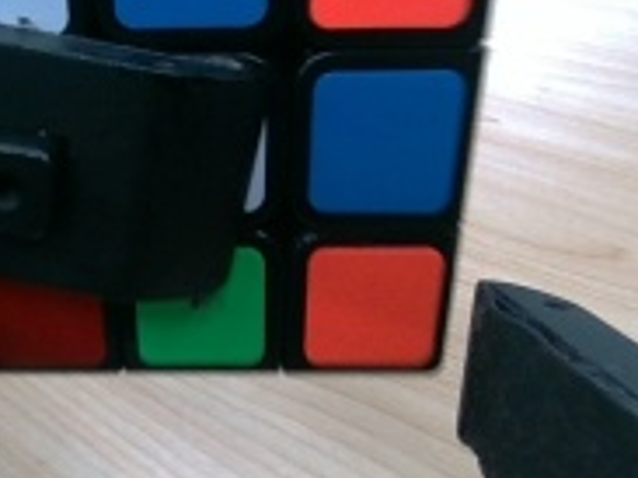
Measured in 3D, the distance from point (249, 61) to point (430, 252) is 2.4 cm.
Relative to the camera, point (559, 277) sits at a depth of 27.3 cm.
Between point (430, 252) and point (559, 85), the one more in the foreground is point (430, 252).
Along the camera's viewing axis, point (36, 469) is 20.7 cm out.
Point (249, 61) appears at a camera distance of 6.2 cm.
